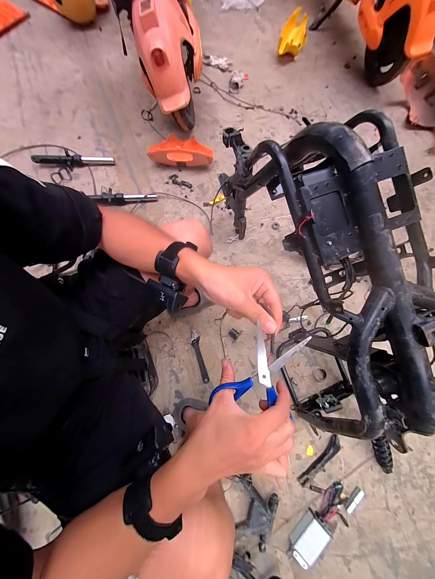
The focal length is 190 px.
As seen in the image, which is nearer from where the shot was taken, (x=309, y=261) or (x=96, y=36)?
(x=309, y=261)

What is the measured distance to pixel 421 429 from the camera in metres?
0.319

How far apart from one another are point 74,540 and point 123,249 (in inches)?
13.99

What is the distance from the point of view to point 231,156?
0.948m

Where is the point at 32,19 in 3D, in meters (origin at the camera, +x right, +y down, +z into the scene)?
(-1.021, -1.499, 1.071)

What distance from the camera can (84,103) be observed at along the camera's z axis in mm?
981

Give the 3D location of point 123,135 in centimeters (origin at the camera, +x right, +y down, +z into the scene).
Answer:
(-48.1, -78.7, 98.6)

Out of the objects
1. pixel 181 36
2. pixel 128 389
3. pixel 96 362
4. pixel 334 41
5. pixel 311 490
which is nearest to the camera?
pixel 96 362

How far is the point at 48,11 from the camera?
1.110 meters

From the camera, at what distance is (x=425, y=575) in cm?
56.9

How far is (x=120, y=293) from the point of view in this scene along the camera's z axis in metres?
0.369

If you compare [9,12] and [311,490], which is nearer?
[311,490]

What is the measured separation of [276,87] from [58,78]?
1.199 meters

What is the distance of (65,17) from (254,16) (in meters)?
1.215

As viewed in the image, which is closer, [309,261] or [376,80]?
[309,261]

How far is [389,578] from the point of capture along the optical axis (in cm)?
56.9

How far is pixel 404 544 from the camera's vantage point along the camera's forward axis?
0.594 metres

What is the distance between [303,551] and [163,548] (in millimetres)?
669

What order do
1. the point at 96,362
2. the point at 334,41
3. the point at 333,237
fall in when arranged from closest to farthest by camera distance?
1. the point at 333,237
2. the point at 96,362
3. the point at 334,41

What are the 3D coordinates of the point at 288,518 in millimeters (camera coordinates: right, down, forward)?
(227, 732, 618)

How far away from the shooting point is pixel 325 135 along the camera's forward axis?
291 mm

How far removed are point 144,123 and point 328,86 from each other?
111.7 cm

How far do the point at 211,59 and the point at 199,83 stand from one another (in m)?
0.255
